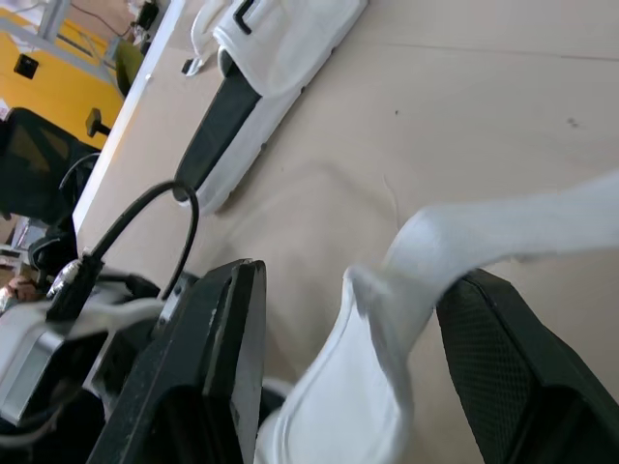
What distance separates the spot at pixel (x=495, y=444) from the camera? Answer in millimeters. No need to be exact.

About 68 mm

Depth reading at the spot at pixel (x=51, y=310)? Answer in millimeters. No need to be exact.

About 163 mm

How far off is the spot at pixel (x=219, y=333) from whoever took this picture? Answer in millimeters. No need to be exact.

About 63 mm

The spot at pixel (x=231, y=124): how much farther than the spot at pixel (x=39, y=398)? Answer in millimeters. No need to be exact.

About 113 mm

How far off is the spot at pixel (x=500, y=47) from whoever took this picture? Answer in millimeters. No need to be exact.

About 173 mm

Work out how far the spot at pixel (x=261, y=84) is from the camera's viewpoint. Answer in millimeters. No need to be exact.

About 252 mm

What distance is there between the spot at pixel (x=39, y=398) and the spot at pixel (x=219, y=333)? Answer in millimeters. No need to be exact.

About 150 mm

